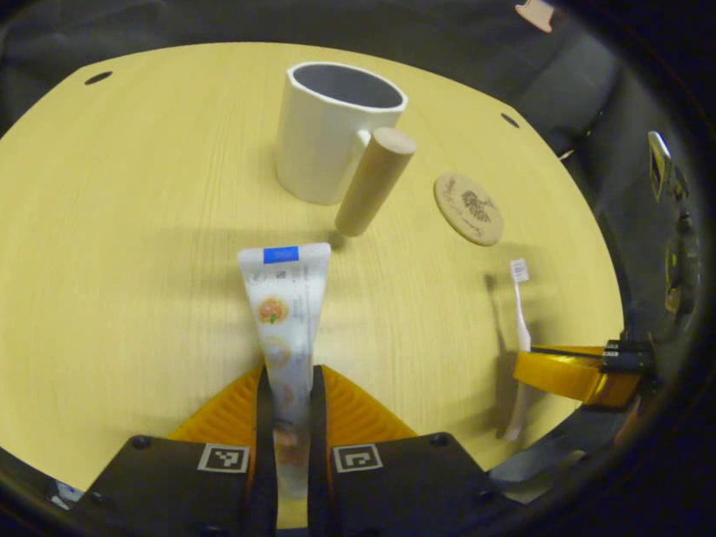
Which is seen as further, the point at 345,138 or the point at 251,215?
the point at 251,215

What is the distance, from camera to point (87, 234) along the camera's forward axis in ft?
0.445

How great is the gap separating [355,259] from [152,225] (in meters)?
0.161

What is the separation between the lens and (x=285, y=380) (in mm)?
107

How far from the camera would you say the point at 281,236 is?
19.7 cm

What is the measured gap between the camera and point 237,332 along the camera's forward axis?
0.157 meters

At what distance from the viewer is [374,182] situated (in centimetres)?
13.9

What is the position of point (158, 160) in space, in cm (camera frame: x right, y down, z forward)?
(-17.6, -11.5, 18.6)

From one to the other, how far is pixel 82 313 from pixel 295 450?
17.4 cm

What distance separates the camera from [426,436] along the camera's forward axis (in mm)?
75

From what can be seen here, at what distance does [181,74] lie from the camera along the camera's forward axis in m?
0.250

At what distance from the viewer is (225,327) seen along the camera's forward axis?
155 mm

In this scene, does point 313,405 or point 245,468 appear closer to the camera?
point 245,468

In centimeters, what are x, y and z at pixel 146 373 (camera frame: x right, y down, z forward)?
(-12.7, 7.8, 12.3)

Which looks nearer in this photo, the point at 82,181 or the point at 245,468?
the point at 245,468

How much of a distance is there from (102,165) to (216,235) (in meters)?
0.164

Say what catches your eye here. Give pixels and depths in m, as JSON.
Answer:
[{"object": "desk", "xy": [85, 270], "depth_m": 0.127}, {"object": "toothpaste", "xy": [286, 313], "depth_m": 0.105}]

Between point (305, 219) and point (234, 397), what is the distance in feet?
0.513
